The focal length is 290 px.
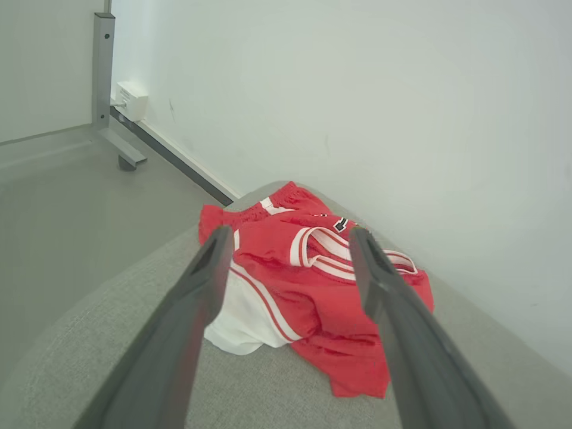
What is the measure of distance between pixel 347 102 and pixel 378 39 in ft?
0.412

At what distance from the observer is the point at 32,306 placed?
47.1 centimetres

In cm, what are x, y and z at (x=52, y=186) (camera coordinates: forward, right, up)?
(67.3, -56.9, 6.8)

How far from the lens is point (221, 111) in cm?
76.4

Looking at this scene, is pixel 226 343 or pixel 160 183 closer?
pixel 226 343

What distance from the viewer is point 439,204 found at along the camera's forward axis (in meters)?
0.615

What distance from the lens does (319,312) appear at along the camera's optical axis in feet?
0.803

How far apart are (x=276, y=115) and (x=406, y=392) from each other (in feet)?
2.305

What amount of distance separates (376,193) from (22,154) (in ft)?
2.866

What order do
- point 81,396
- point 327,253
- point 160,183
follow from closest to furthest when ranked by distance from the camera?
1. point 81,396
2. point 327,253
3. point 160,183

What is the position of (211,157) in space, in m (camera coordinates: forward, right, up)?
(0.837, -0.216, 0.165)

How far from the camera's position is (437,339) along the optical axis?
0.063m

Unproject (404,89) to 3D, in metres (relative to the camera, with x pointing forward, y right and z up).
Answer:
(0.568, 0.231, 0.244)

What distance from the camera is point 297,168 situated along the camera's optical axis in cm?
73.0

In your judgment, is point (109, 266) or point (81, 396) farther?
point (109, 266)

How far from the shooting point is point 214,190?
0.854 metres

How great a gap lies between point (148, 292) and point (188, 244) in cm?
8.4

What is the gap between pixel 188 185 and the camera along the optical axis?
900 millimetres

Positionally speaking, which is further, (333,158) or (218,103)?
(218,103)

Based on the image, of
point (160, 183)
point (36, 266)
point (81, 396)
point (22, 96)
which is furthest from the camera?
point (160, 183)

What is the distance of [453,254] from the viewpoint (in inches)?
25.21

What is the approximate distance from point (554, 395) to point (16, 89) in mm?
1144

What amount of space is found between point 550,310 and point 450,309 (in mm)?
350
